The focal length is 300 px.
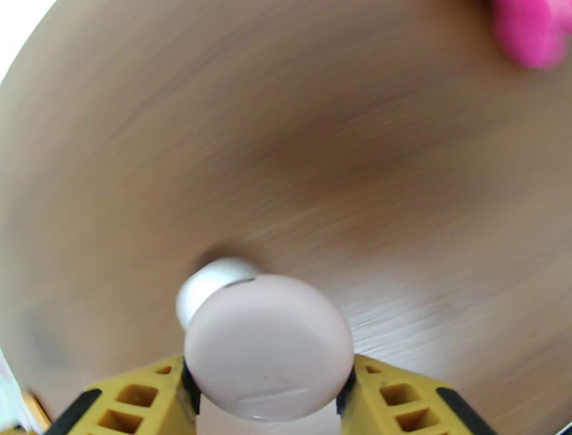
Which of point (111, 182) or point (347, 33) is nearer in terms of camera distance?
point (347, 33)

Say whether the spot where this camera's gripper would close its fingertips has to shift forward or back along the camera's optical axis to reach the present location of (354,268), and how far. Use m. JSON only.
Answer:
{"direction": "forward", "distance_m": 0.070}

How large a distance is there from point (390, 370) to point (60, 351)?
375mm

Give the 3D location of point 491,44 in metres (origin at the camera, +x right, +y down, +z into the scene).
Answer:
(0.133, -0.107, 0.117)

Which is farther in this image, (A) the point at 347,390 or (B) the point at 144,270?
(B) the point at 144,270

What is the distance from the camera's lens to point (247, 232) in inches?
6.88

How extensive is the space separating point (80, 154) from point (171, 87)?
107 mm

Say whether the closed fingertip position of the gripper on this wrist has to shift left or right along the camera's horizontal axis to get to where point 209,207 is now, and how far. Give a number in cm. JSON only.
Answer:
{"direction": "left", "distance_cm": 4.1}

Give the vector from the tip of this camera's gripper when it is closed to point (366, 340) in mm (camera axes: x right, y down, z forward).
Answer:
(53, 22, 72)

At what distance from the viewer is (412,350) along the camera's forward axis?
0.154 m

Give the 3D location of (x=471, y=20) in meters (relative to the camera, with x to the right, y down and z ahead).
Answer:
(0.123, -0.123, 0.118)

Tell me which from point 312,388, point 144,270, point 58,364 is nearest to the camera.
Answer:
point 312,388

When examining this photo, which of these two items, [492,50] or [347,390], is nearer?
[347,390]

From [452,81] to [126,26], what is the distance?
24.5 centimetres

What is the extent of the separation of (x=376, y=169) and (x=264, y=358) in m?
0.115

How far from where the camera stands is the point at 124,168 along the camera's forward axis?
19.7 cm

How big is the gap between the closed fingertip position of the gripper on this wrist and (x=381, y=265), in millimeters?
90

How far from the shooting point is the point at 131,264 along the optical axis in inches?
8.06

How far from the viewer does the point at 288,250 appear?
6.66 inches

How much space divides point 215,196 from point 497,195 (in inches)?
6.58

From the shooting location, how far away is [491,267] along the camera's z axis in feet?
0.445

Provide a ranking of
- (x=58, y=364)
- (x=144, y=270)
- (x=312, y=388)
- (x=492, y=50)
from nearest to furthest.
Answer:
1. (x=312, y=388)
2. (x=492, y=50)
3. (x=144, y=270)
4. (x=58, y=364)

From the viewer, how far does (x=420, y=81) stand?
5.37 inches

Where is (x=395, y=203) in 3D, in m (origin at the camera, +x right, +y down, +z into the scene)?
(0.064, -0.009, 0.149)

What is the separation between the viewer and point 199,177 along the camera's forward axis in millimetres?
180

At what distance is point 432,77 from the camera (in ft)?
0.439

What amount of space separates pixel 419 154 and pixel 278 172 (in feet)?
0.257
